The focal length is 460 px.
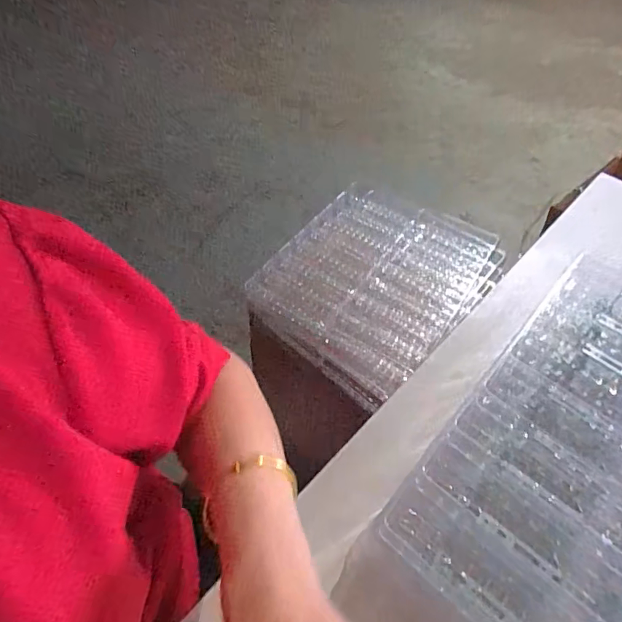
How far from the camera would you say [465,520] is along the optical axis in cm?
37.0

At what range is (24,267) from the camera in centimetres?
22.1

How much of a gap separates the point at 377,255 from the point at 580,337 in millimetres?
487

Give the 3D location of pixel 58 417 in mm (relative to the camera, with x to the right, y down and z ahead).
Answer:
(-130, 55, 237)

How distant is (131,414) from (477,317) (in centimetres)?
49.2

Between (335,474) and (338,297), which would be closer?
(335,474)

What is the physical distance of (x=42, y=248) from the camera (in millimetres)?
227

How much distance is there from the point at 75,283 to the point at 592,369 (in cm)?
46.9

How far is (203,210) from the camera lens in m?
0.78

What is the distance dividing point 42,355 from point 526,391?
0.43 m

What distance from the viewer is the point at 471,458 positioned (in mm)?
402

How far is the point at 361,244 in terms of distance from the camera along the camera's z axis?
0.97 meters

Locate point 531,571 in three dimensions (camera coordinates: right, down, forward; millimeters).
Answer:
(168, 199, 352)

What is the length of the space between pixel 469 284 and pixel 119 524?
0.78m

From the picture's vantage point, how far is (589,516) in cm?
38.2

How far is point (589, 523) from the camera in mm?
377

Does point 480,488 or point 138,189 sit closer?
point 480,488

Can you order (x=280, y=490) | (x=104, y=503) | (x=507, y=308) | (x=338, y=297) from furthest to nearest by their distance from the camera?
(x=338, y=297) > (x=507, y=308) > (x=280, y=490) > (x=104, y=503)

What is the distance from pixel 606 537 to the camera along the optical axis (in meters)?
0.37

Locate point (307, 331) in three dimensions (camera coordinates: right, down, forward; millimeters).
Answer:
(-6, 37, 833)

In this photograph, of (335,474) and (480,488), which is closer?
(480,488)

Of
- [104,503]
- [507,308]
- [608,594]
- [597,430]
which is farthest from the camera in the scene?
[507,308]

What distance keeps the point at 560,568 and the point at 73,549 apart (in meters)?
0.34
